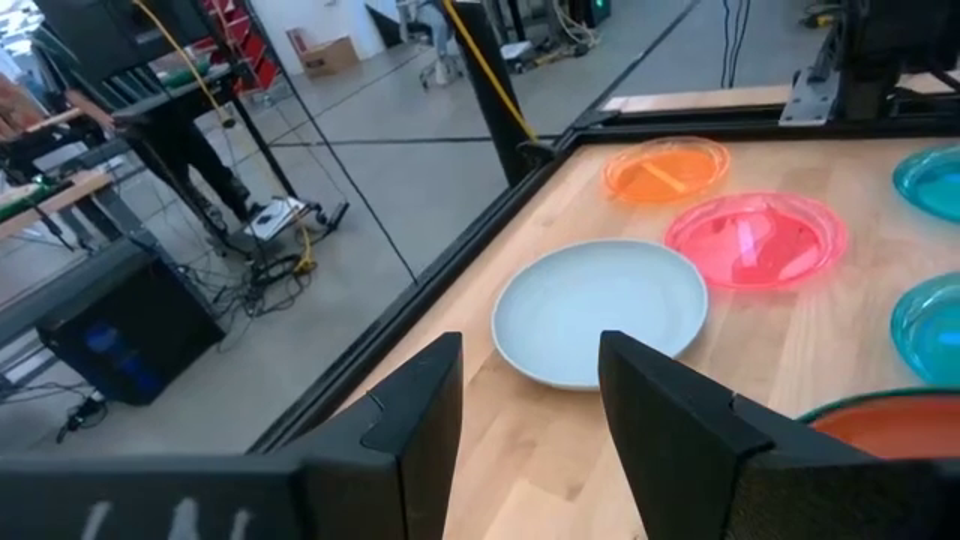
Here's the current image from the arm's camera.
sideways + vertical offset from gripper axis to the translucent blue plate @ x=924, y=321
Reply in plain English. Move the gripper 12.6 inches to the right and 4.0 inches down.
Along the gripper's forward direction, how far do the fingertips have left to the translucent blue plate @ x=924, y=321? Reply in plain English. About 9.2 inches along the axis.
